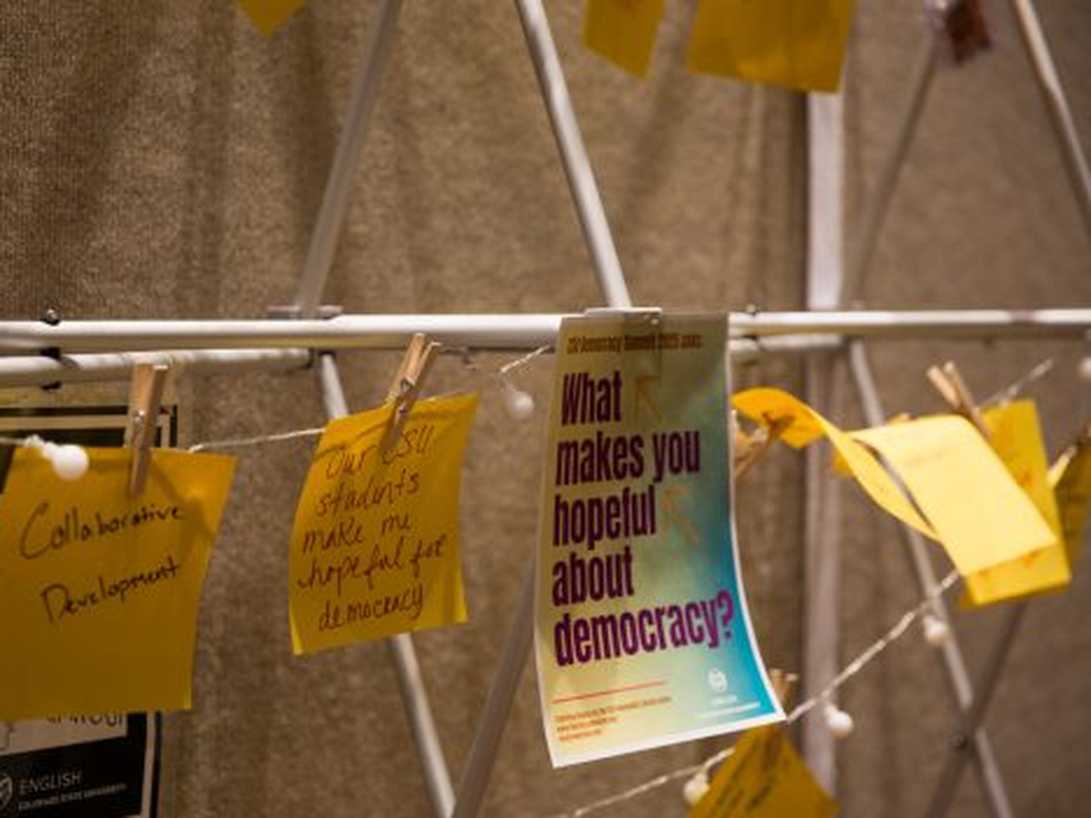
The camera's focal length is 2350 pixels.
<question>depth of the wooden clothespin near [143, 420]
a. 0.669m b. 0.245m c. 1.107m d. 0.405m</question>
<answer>c</answer>
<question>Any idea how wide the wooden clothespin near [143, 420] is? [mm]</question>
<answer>13mm</answer>
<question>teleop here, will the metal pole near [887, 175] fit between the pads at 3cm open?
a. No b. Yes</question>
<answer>b</answer>
